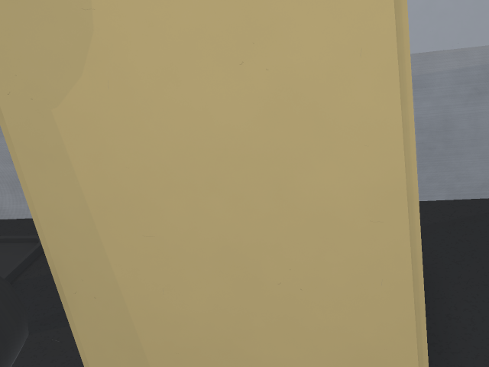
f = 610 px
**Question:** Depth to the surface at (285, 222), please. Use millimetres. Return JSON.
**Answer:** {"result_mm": 403}

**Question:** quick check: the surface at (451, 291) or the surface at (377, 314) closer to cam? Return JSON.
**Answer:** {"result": "surface at (377, 314)"}

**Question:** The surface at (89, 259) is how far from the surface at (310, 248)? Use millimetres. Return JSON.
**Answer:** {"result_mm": 162}

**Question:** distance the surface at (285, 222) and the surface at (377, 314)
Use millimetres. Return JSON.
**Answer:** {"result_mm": 94}

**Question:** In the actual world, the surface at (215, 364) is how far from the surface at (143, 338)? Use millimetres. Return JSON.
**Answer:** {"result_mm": 59}

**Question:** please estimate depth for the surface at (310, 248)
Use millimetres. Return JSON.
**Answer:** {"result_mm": 408}

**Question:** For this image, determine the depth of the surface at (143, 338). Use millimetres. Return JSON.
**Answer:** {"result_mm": 467}

